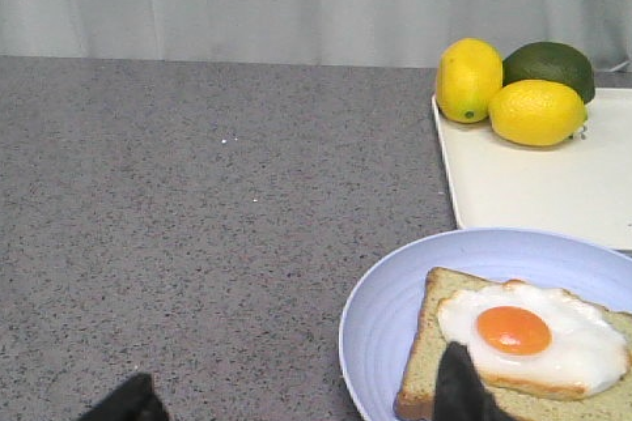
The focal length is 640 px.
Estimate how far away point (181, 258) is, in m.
0.46
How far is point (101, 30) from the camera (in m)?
0.71
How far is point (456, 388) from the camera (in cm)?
10.9
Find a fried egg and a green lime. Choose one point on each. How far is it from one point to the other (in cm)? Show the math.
Fried egg: pixel (539, 341), depth ≈ 35.0 cm
Green lime: pixel (537, 60), depth ≈ 57.0 cm
Gap across the image ≈ 23.9 cm
Depth gap = 57.0 − 35.0 = 22.0 cm
Straight-line distance = √(gap across the image² + depth gap²) = √(23.9² + 22.0²) = 32.5 cm
